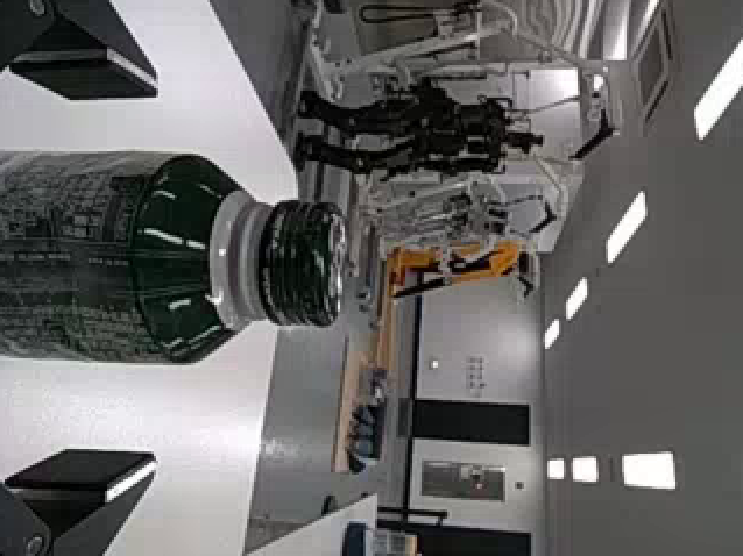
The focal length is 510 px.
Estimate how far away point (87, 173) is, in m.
0.136
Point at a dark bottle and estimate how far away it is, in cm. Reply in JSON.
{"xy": [136, 259], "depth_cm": 12.8}
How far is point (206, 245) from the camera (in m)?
0.133
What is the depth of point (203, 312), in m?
0.138
